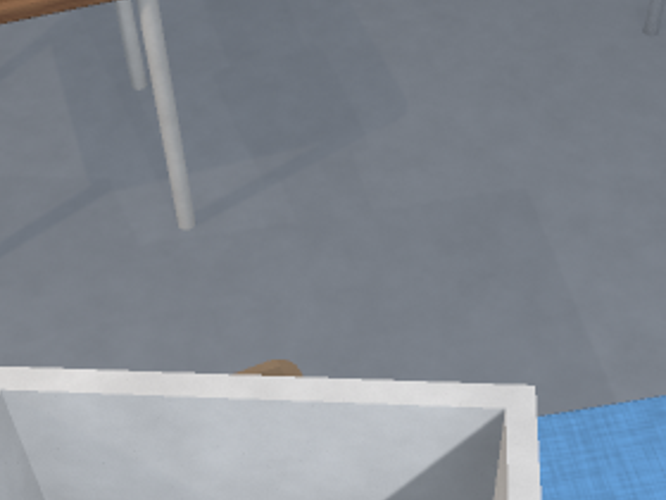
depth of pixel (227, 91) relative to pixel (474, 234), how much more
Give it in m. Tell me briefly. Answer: 0.27 meters, approximately.
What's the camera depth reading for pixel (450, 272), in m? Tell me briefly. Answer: 1.77 meters, roughly.
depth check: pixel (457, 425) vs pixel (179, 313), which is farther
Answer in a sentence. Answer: It would be pixel (179, 313).
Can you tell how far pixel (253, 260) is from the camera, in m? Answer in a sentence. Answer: The camera is 1.80 meters from pixel (253, 260).
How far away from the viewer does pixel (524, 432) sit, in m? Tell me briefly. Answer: Depth: 0.51 meters.
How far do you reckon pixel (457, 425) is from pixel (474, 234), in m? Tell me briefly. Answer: Estimated: 1.31 meters.
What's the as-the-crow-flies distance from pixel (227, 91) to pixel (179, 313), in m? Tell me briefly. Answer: Around 0.53 meters, point to point.
